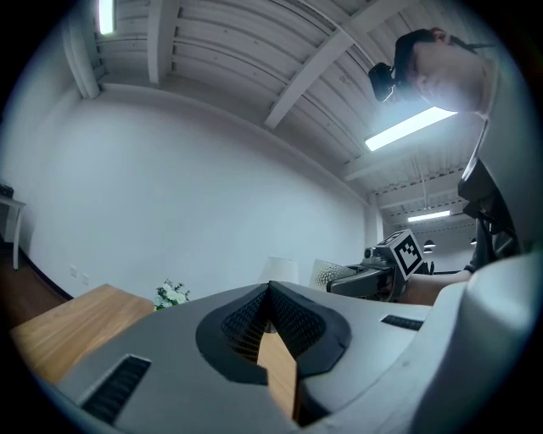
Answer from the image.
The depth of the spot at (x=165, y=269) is 87.0 centimeters.
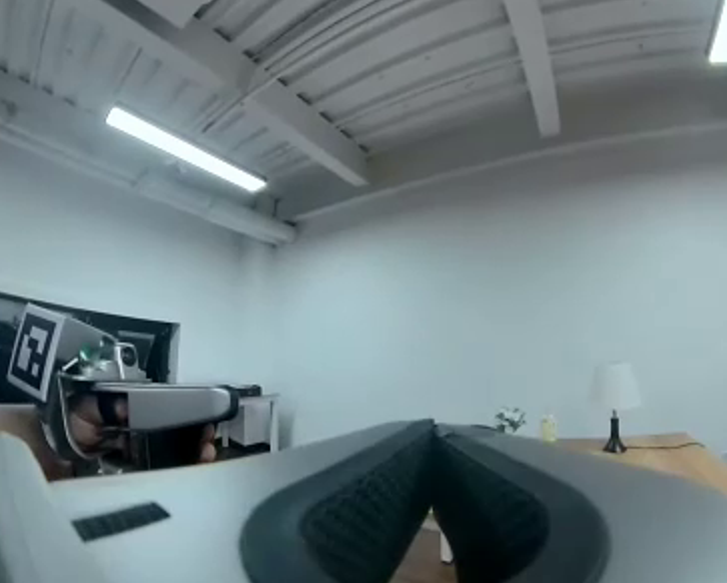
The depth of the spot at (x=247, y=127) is 237.7 centimeters.
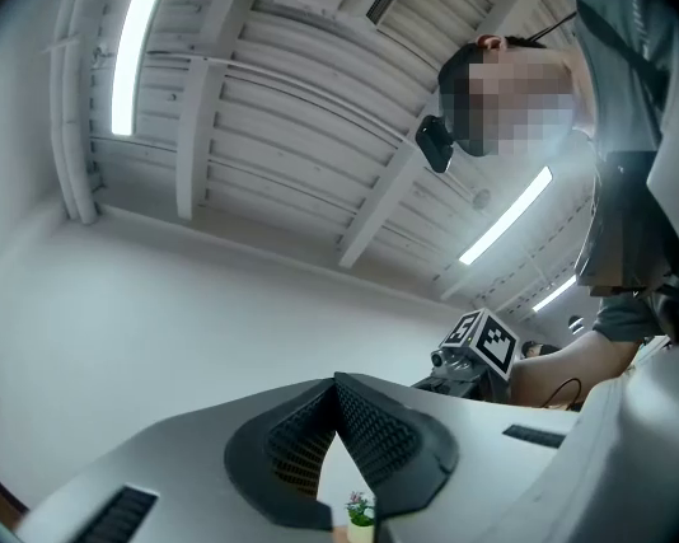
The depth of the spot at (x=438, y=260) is 233.8 centimeters.
